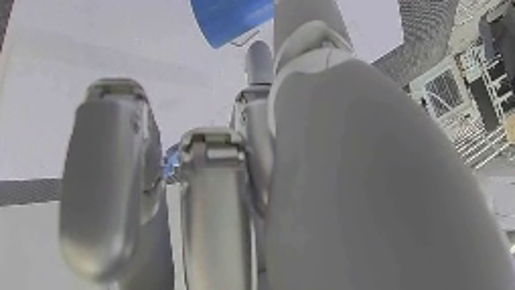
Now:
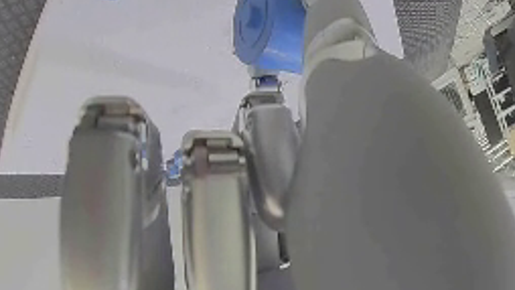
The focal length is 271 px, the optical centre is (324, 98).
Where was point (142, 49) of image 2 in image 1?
[123, 37]
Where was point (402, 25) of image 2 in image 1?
[403, 7]
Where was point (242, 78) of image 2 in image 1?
[232, 68]
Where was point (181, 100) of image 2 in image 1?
[169, 93]
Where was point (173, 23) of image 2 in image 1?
[155, 6]
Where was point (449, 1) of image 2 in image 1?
out of view
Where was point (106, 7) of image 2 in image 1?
out of view
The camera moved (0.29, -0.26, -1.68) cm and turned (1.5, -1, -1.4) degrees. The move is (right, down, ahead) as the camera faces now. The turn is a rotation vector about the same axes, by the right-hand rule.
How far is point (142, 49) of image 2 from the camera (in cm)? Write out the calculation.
Same point in image 1: (123, 37)
Lens distortion: too large to triangulate
Depth ≈ 15.1 cm
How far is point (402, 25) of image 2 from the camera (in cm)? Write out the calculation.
Same point in image 1: (403, 7)
Lens distortion: too large to triangulate
Depth ≈ 31.0 cm
